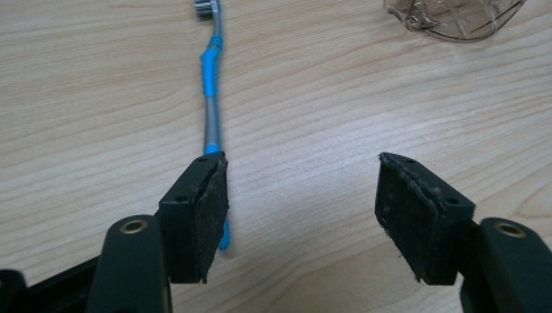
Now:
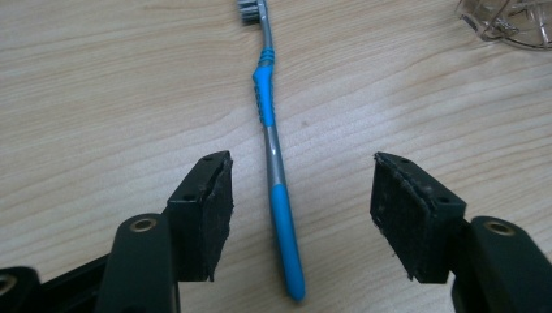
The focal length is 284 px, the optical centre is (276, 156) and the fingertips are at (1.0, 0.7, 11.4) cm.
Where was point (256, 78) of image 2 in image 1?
[202, 58]
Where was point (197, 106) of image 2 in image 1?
[148, 85]
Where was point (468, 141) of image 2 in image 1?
[396, 114]
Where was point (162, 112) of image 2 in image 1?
[114, 90]
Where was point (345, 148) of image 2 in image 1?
[283, 119]
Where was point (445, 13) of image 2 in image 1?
[382, 13]
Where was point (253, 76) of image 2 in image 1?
[200, 57]
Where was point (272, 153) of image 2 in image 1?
[210, 119]
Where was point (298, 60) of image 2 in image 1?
[246, 48]
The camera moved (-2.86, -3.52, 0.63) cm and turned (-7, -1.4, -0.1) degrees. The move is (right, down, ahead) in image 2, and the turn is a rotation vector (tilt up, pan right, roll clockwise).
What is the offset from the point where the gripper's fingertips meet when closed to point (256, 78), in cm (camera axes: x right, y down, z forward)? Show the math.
In image 1: (202, 58)
Lens distortion: small
Corrected for the turn = (202, 58) rotated by (7, 1.4, 0.1) degrees = (206, 18)
Disparity in y = 18 - 78 = -60 px
Pixels from centre = 18 - 156 = -138 px
Depth = (focal length · move down - pixels from centre · move ahead) / disparity = (284 · (-3.52) - (-138) · 0.63) / (-60) = (-999.68 - (-86.94)) / (-60) = -912.74 / (-60) = 15.2 cm
Right of the camera = (x - centre x) · depth / focal length = (256 - 276) · 15.2 / 284 = -1.1 cm
Down from the camera = (y - centre y) · depth / focal length = (78 - 156) · 15.2 / 284 = -4.2 cm
From the fingertips = (right, down, depth) - fingertips = (-1.1, -4.2, 15.2) - (1.0, 0.7, 11.4) = (-2.1, -4.9, 3.8) cm
Between the fingers? no
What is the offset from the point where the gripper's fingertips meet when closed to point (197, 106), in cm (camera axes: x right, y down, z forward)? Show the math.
In image 1: (148, 85)
Lens distortion: small
Corrected for the turn = (148, 85) rotated by (7, 1.4, 0.1) degrees = (152, 48)
Disparity in y = 48 - 106 = -58 px
Pixels from centre = 48 - 156 = -108 px
Depth = (focal length · move down - pixels from centre · move ahead) / disparity = (284 · (-3.52) - (-108) · 0.63) / (-58) = (-999.68 - (-68.04)) / (-58) = -931.64 / (-58) = 16.1 cm
Right of the camera = (x - centre x) · depth / focal length = (197 - 276) · 16.1 / 284 = -4.5 cm
Down from the camera = (y - centre y) · depth / focal length = (106 - 156) · 16.1 / 284 = -2.8 cm
From the fingertips = (right, down, depth) - fingertips = (-4.5, -2.8, 16.1) - (1.0, 0.7, 11.4) = (-5.5, -3.5, 4.7) cm
Between the fingers? no
